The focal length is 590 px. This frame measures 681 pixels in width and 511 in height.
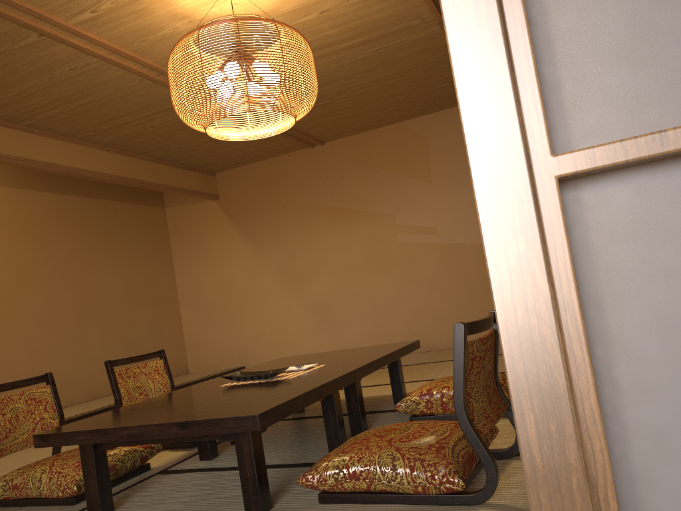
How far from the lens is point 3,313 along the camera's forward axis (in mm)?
5283

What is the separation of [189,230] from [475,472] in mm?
6078

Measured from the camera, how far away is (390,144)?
6472 millimetres

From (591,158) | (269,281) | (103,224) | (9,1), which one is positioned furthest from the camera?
(269,281)

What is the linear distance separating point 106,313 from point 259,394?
462 cm

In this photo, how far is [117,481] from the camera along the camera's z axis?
272 centimetres

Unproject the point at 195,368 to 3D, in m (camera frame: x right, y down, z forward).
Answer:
(-1.84, 1.29, 7.47)

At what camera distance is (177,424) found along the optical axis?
6.49 ft

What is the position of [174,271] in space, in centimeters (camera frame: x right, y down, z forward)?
(-213, 6, 758)

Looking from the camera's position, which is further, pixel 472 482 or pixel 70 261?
pixel 70 261

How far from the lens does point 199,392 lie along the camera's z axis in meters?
2.76

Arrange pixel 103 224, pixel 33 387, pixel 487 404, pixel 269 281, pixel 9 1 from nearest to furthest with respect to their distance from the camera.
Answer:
pixel 487 404, pixel 9 1, pixel 33 387, pixel 103 224, pixel 269 281

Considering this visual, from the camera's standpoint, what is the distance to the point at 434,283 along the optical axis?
6.29 m

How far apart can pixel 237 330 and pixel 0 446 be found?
4427mm

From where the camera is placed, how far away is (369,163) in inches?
259

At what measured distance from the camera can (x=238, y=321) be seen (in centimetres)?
723

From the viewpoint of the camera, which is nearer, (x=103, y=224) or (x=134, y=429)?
(x=134, y=429)

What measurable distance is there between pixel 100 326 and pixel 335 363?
162 inches

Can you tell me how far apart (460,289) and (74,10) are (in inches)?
170

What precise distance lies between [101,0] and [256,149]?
3.37m

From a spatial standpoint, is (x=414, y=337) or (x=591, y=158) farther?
(x=414, y=337)

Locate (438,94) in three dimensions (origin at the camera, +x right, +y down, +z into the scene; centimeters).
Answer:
(95, -167, 572)

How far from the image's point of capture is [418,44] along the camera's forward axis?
447cm
